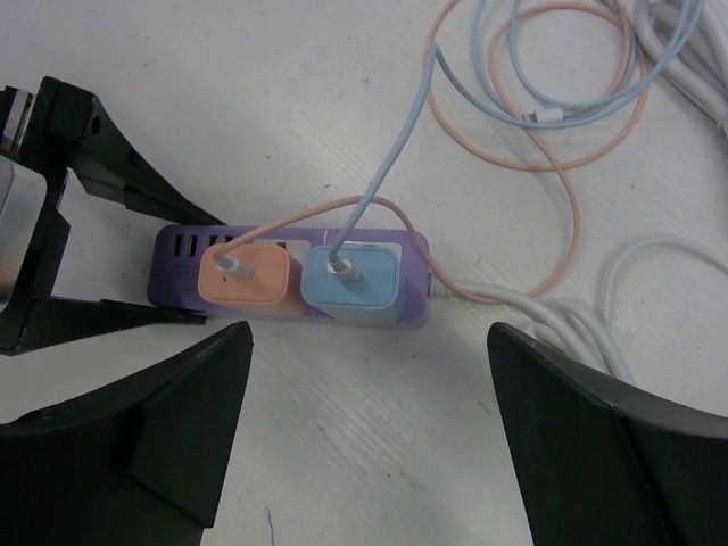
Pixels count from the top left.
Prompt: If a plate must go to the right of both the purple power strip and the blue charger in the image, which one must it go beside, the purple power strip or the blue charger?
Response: the blue charger

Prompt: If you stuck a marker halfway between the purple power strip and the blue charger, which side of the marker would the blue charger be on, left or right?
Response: right

